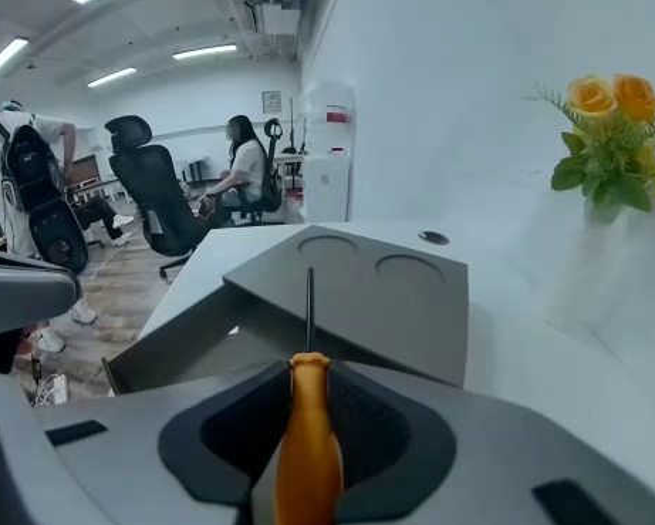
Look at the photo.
Tell me how far into the scene the lid at (381,288) sits, measured from the camera. Roughly is fine. 21 centimeters
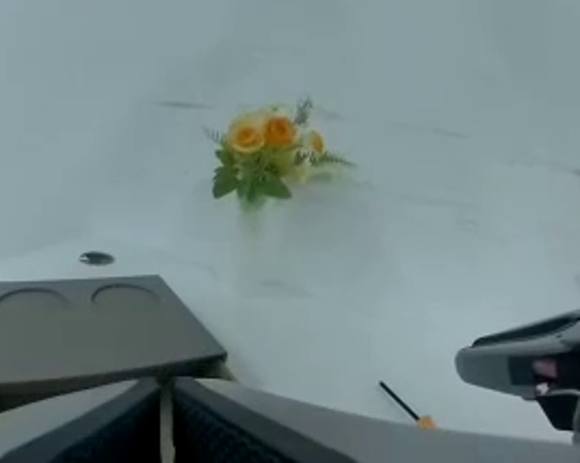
Tell me how far into the scene the spot at pixel (104,258) sits, measured from the camera. Roughly is fine. 53 centimeters
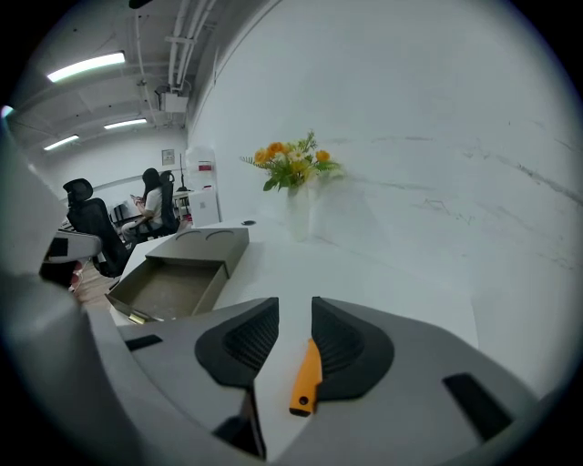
Tell me how far into the scene the spot at pixel (264,240) sits, measured from the camera. Roughly is fine. 45 centimeters
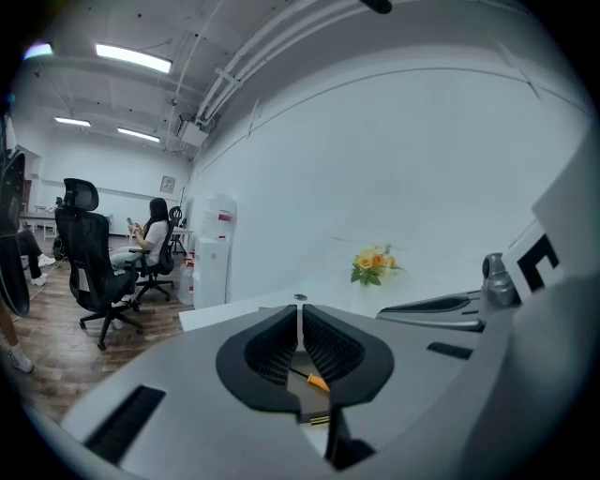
Tell me how far into the scene the spot at pixel (239,275) sits, measured from the camera. Roughly is fine. 123 centimeters
